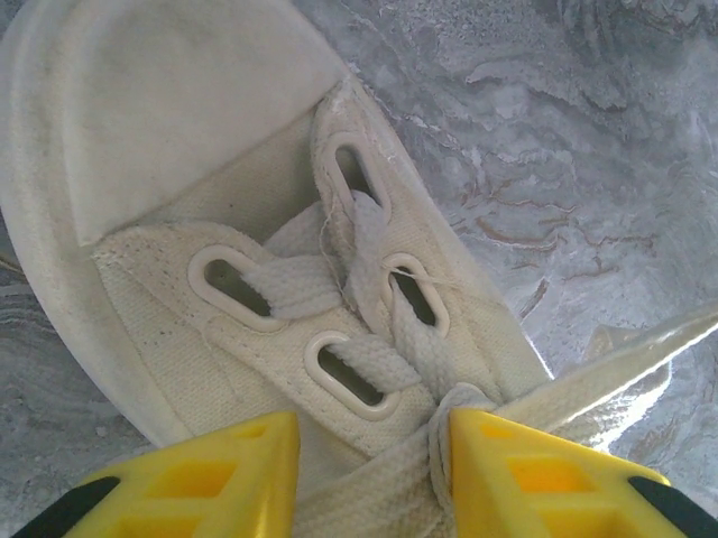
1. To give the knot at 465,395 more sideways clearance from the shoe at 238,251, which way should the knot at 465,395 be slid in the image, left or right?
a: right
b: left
a
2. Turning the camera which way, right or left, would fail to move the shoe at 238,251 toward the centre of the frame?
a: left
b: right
b
